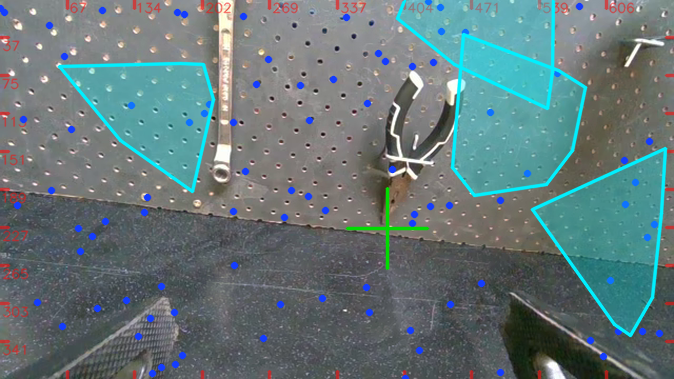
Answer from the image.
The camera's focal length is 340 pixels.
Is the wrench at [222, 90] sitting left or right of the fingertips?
left

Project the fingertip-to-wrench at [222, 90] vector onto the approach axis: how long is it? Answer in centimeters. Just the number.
23.4

